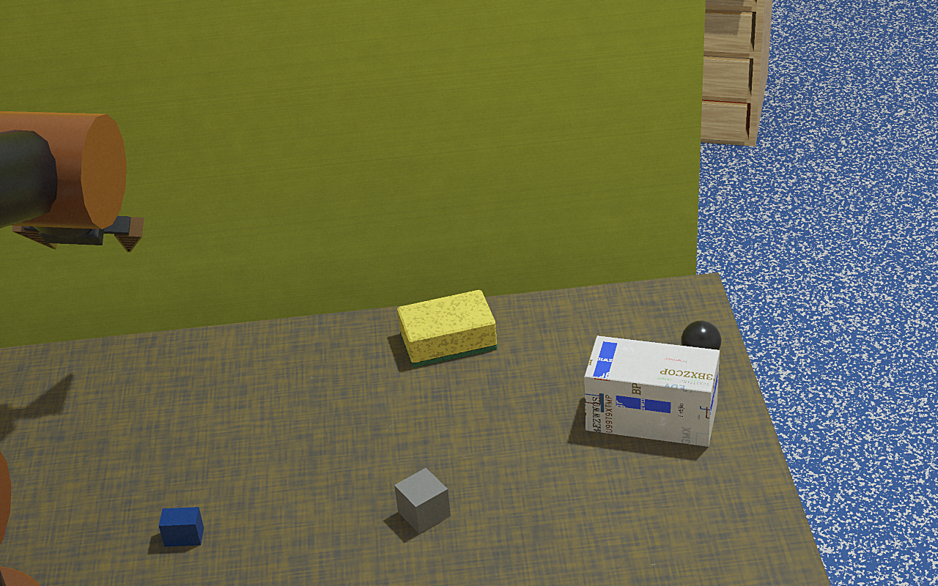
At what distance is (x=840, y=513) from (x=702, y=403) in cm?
103.5

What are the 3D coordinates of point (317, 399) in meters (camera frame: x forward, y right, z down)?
(1.617, -0.162, 0.114)

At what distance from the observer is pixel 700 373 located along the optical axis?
1.50 meters

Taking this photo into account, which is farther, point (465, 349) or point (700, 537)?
point (465, 349)

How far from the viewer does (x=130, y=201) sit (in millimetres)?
1806

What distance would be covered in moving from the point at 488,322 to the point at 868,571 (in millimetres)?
992

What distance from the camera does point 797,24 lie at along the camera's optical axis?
3.68 m

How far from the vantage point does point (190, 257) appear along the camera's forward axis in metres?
1.86

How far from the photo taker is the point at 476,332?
163.9 cm

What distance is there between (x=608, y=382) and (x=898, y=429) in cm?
122.3

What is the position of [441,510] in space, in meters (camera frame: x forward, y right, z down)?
(1.459, -0.027, 0.210)

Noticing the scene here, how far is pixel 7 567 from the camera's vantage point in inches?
57.32

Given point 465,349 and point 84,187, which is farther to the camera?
point 465,349

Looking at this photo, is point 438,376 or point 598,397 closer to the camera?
point 598,397

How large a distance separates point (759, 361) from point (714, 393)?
4.038 ft

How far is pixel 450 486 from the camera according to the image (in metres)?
1.50

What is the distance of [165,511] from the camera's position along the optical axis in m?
1.46

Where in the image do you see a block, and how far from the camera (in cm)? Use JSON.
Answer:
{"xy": [181, 527], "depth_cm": 144.6}
